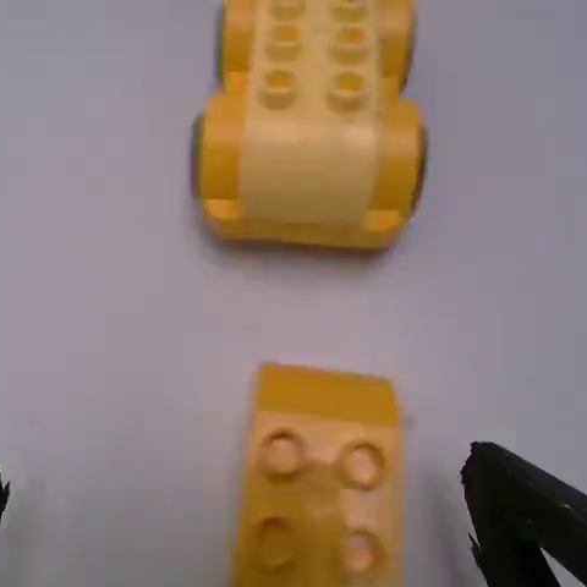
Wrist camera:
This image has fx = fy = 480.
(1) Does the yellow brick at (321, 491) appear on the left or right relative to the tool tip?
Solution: Right!
